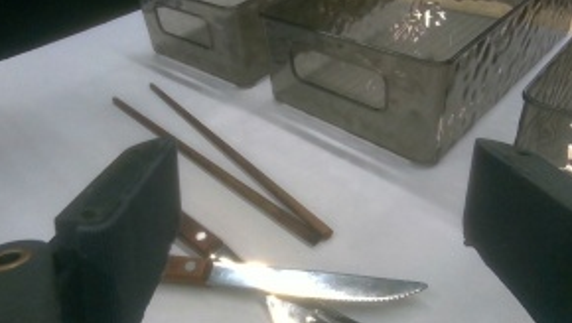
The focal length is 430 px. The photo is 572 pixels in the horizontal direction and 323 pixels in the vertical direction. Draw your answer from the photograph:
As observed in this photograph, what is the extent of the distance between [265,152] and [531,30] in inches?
8.64

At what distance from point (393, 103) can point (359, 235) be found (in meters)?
0.085

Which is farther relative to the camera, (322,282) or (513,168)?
(322,282)

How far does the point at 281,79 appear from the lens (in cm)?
34.0

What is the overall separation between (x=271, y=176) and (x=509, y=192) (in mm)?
219

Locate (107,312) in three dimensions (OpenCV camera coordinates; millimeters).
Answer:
(-29, 25, 71)

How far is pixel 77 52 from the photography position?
482 mm

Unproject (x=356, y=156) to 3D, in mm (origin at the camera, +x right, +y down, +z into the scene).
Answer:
(48, -4, 297)

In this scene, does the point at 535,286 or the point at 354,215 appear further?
the point at 354,215

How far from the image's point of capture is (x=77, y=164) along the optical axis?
0.324m

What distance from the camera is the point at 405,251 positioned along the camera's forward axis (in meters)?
0.234

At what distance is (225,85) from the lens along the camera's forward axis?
0.392 m

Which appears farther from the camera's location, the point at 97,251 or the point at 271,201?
the point at 271,201

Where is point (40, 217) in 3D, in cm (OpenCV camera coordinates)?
(-16.2, 3.7, 28.4)

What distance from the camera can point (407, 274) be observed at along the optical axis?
22.3cm

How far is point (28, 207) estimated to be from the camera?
0.959ft

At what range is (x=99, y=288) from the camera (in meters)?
0.069

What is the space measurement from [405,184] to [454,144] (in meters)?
0.052

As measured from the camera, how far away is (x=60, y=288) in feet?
0.220

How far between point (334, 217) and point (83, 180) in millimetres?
183

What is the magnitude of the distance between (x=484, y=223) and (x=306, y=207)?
18.1 centimetres

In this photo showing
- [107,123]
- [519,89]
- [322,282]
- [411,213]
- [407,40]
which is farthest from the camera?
[407,40]

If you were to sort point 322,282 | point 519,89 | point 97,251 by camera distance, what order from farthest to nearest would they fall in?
1. point 519,89
2. point 322,282
3. point 97,251
